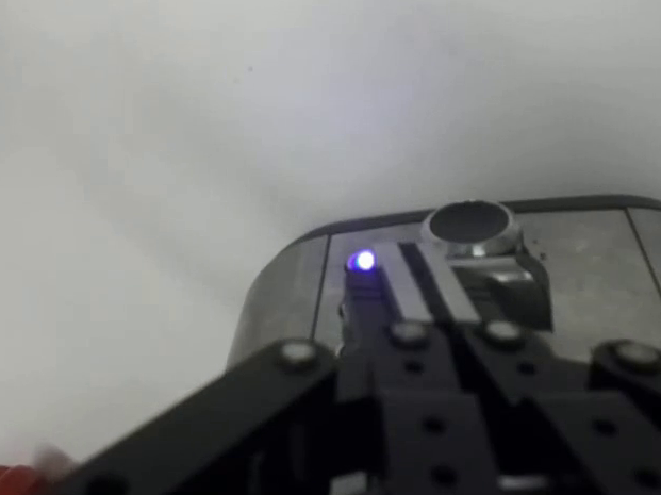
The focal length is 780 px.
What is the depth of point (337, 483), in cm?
14.0
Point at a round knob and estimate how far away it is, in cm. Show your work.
Location: (471, 228)
Edges: (422, 228), (519, 228)
Size in the image = 519 - 422 = 97 px
True size: about 2.3 cm
Distance from the camera = focal length * true size / size in the image = 780 * 2.3 / 97 = 18.5 cm
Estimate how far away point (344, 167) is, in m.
0.242
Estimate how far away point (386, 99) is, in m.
0.229
